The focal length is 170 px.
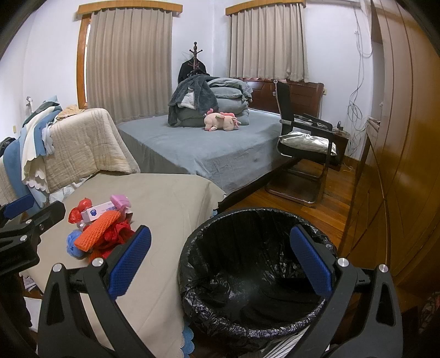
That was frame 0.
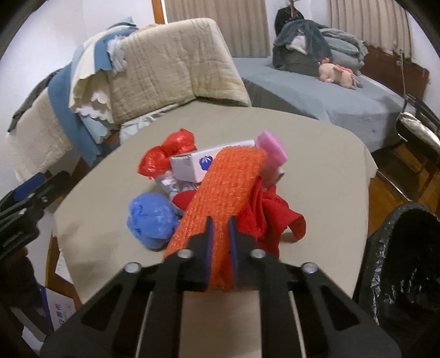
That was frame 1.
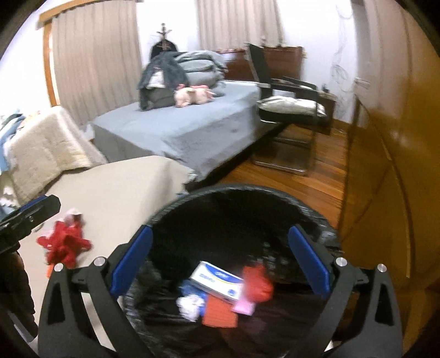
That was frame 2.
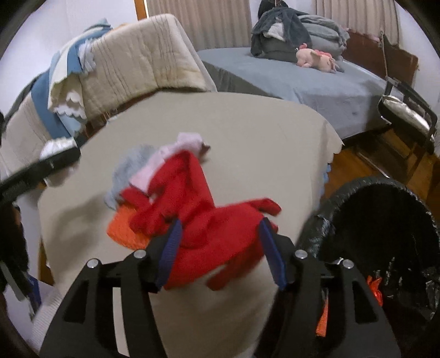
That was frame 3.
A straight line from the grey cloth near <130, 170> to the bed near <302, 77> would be 0.854 m long.
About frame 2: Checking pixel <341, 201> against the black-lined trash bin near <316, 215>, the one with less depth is the black-lined trash bin near <316, 215>.
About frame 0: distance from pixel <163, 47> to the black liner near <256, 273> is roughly 3.190 m
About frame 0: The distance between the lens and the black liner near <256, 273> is 0.436 m.
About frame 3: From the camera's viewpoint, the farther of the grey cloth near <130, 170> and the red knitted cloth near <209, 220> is the grey cloth.
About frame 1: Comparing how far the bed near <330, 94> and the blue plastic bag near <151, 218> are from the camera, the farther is the bed.
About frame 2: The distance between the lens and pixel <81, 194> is 0.389 m.
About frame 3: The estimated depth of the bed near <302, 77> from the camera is 0.651 m.
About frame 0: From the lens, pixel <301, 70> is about 1.826 m away.
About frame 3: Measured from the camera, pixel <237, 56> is 1.144 m away.
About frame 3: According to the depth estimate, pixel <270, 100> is 0.376 m from the camera.
